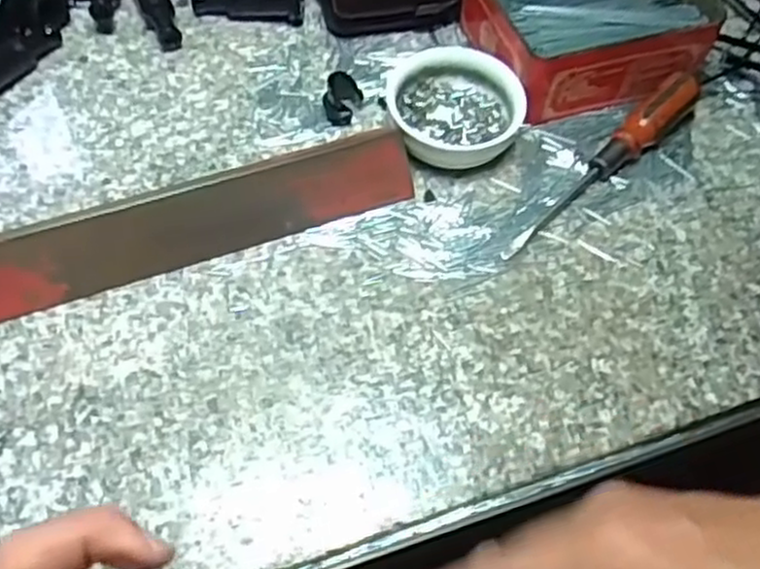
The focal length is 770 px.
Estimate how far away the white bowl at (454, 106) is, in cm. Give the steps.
Edge pixels: (386, 108), (527, 108)
True size across the line of sight ≈ 7.5 cm
Size in pixels = 527 − 386 = 141 px
Distance from the camera = focal length × true size ÷ size in pixels = 770 × 7.5 ÷ 141 = 41.0 cm
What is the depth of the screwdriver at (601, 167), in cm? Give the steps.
Edge pixels: (502, 257), (696, 79)
True size across the line of sight ≈ 13.7 cm
Size in pixels = √((696 − 502)² + (257 − 79)²) = 263 px
Distance from the camera = focal length × true size ÷ size in pixels = 770 × 13.7 ÷ 263 = 40.1 cm
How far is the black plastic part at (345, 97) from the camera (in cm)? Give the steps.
Edge pixels: (342, 71), (342, 126)
True size across the line of sight ≈ 3.0 cm
Size in pixels = 126 − 71 = 55 px
Distance from the camera = focal length × true size ÷ size in pixels = 770 × 3.0 ÷ 55 = 42.0 cm
